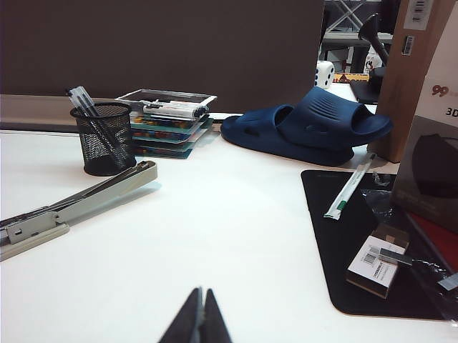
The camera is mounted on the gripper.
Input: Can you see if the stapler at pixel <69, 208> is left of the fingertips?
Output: Yes.
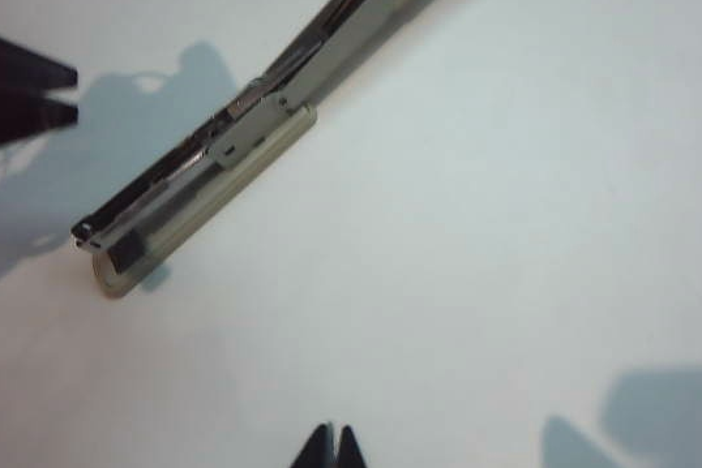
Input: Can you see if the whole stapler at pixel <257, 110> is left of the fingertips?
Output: Yes.
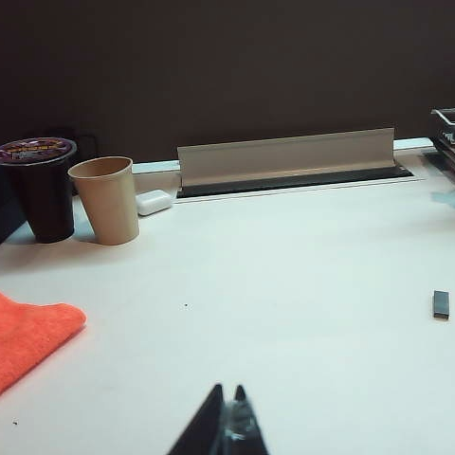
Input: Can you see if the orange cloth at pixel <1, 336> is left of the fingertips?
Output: Yes.
